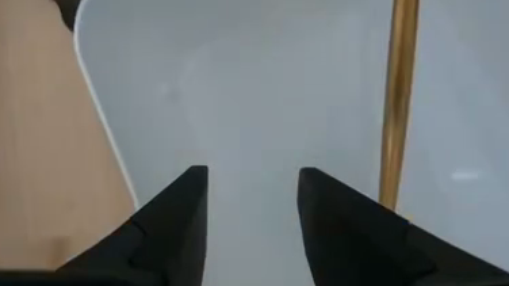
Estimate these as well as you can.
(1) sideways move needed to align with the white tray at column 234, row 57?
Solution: 0.004 metres left
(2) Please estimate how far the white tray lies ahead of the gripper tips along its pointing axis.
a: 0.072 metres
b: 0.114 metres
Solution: b
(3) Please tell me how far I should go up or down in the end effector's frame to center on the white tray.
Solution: 0.009 metres up
